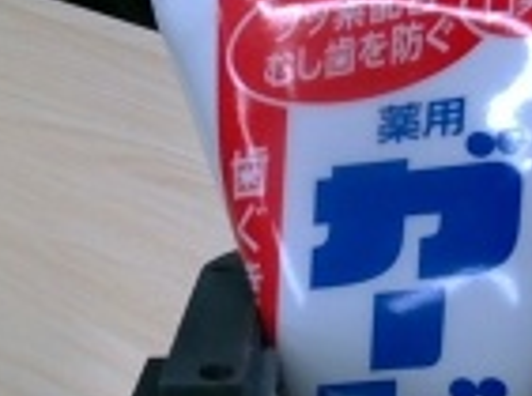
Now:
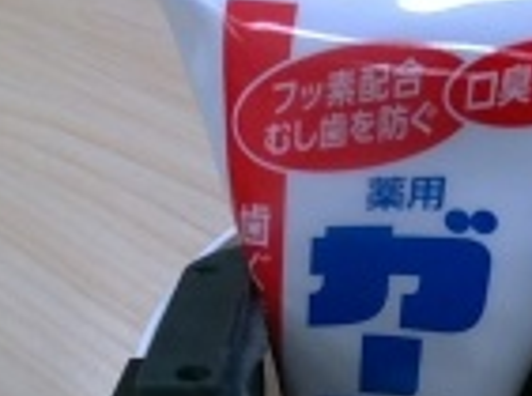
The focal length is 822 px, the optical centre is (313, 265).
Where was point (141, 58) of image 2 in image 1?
[110, 294]
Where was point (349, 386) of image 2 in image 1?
moved
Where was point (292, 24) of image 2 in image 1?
moved
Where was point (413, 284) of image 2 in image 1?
moved
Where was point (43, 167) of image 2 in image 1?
out of view
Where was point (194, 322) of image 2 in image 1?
on the gripper
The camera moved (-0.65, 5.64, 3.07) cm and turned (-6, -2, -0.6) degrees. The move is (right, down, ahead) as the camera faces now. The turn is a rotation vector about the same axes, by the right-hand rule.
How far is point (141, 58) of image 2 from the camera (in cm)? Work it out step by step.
In image 1: (110, 294)
Lens distortion: small
With the camera's turn undone = (110, 294) rotated by (6, 2, 0.6) degrees = (140, 206)
Shift in y = 206 - 58 = 148 px
Pixels from centre = 206 - 265 = -59 px
Depth = (focal length × move down - pixels from centre × move ahead) / shift = (822 × 5.64 - (-59) × 3.07) / 148 = (4636.08 - (-181.13)) / 148 = 4817.21 / 148 = 32.5 cm
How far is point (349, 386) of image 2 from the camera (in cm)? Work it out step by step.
In image 1: it moved, so can't triangulate
Estimated depth ≈ 8.5 cm
